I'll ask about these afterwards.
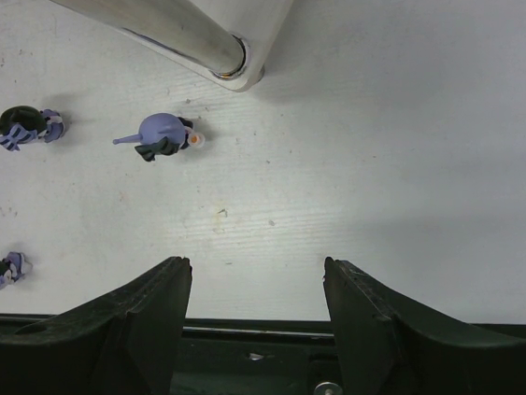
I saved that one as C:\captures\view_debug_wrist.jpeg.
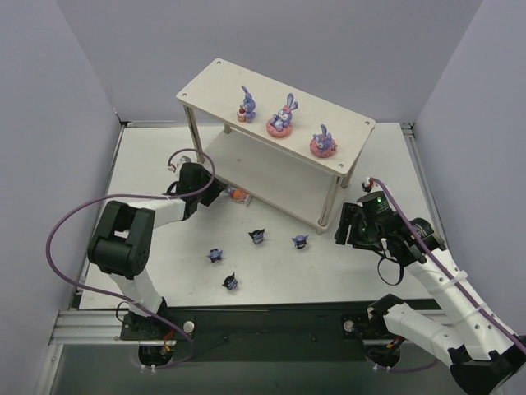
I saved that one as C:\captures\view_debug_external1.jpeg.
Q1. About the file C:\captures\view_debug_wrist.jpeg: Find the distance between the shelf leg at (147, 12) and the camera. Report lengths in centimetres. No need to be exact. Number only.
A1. 12

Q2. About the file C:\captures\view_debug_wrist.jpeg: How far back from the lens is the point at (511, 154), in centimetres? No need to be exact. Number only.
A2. 28

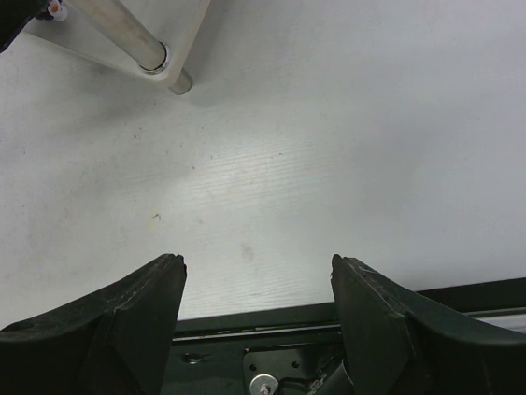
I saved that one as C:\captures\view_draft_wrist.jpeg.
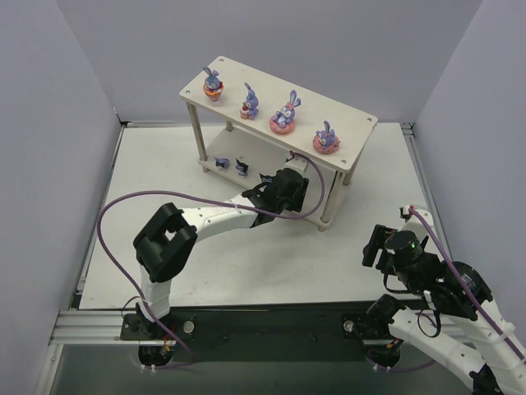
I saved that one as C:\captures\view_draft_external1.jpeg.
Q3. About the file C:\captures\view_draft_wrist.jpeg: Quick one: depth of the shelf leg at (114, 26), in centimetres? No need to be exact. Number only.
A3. 24

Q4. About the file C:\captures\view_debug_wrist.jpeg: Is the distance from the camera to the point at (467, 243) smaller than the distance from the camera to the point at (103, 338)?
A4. No

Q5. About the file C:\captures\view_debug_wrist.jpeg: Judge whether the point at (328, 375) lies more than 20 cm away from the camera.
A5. Yes

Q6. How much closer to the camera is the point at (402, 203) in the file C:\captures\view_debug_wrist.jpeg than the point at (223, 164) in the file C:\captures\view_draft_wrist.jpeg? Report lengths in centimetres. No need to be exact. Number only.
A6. 6

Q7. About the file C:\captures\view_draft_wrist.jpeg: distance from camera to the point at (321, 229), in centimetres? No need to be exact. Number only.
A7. 34

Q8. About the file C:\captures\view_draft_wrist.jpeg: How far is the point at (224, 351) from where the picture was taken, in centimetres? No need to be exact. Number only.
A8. 35

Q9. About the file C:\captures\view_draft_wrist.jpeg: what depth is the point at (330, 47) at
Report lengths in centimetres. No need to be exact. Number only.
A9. 35

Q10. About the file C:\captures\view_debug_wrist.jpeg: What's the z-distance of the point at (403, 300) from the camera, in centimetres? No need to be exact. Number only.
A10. 9

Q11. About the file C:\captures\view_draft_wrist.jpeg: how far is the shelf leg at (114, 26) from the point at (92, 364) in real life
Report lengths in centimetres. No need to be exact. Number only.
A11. 23

